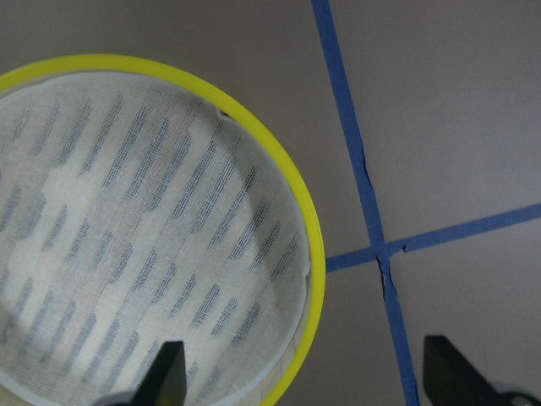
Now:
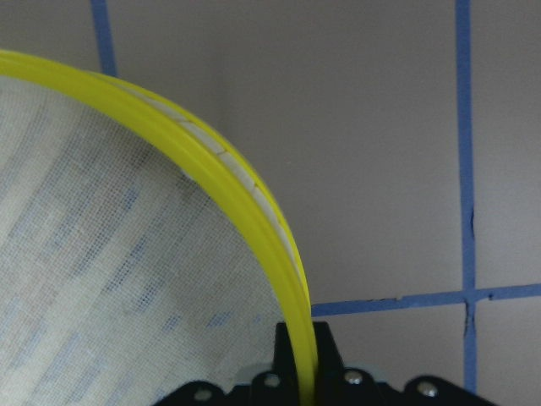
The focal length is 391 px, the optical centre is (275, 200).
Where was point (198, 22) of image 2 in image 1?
out of view
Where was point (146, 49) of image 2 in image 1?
out of view
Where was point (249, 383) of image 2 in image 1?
on the gripper
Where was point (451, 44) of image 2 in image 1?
out of view
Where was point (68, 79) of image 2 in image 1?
moved
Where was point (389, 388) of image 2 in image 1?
on the gripper
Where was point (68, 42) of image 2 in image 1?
out of view
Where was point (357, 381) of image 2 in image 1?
on the gripper
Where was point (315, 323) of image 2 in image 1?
on the gripper
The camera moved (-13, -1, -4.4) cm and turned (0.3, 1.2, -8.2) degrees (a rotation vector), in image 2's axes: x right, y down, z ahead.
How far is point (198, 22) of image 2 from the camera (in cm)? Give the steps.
Match in image 1: out of view, so can't triangulate
Depth ≈ 26.6 cm
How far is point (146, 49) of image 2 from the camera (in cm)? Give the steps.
Match in image 1: out of view, so can't triangulate
Depth ≈ 26.8 cm
